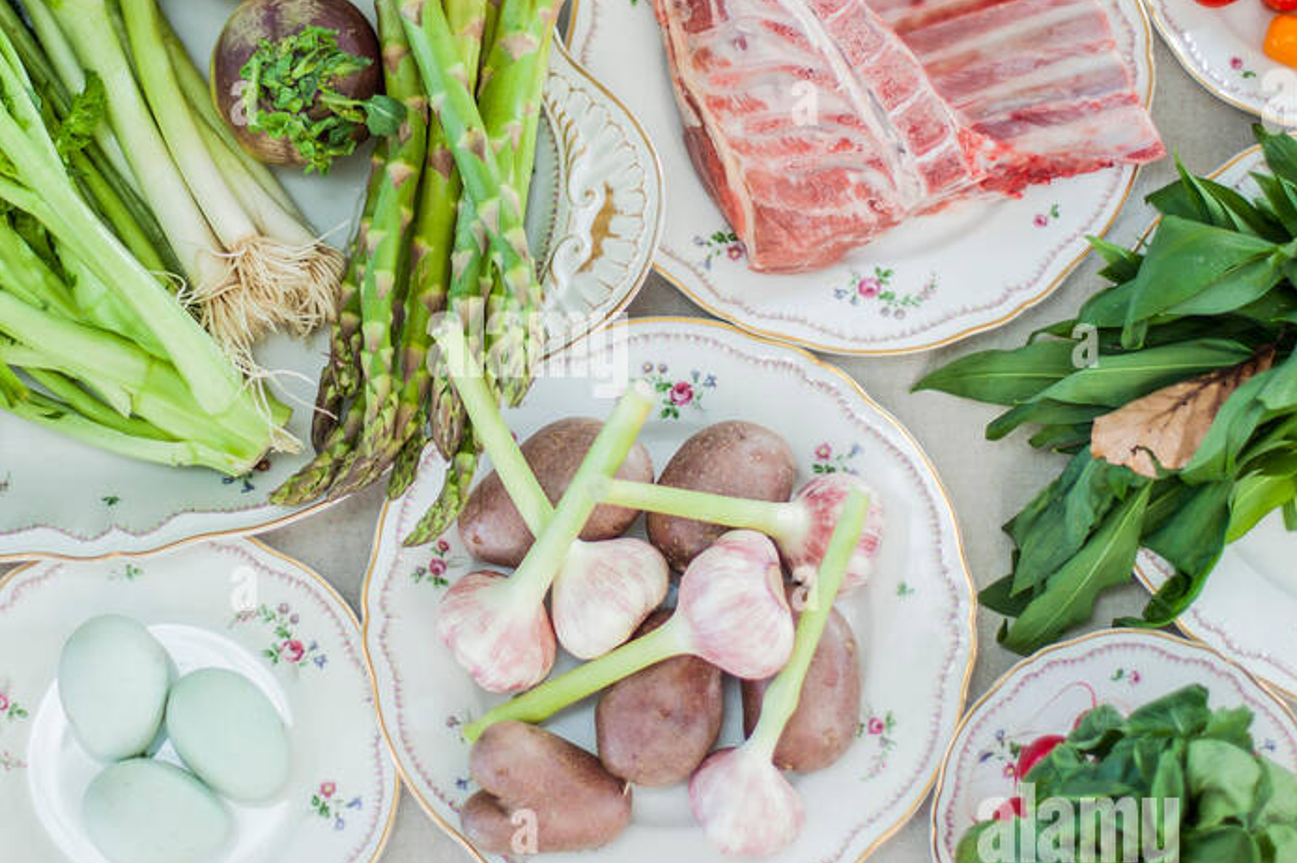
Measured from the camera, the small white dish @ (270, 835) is 740 mm away.
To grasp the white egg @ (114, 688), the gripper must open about 42 mm.
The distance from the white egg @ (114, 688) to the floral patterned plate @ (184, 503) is 73 mm.
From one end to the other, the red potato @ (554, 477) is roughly 75 mm.
